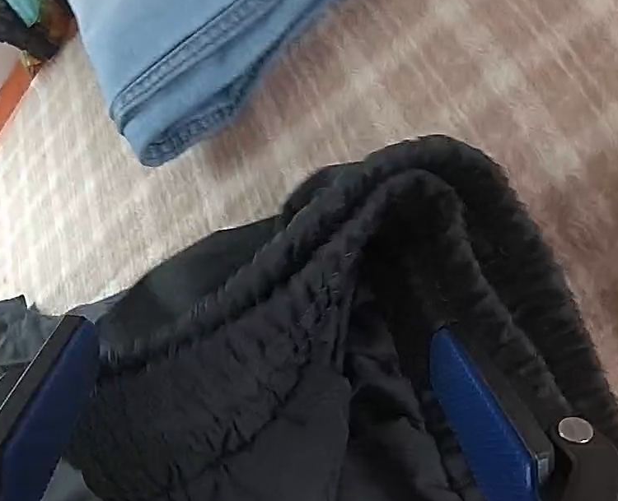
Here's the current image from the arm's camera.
In this picture, how far from the camera is point (420,73)? Tell me briefly.

19.3 cm.

In this picture, how far from the camera is point (433,92)? Tell me briefly.

18.9 cm.

In this picture, how far from the camera is point (601,338)? Tell me briefly.

14.5 cm.

In this picture, how far from the camera is point (82,79)? Tell me briefly.

35.4 cm.

In this picture, how far from the camera is point (190,16)? Tell me briefly.

22.8 cm.

In this picture, how far from the camera is point (515,83)? Tell me briefly.

16.9 cm.

How far apart, point to point, are point (433,92) and point (420,73)? Answer in a sentence.

They're about 1.0 cm apart.

Where along the depth axis is point (140,76), counting from the camera? Tell me briefly.

About 23.6 cm from the camera.

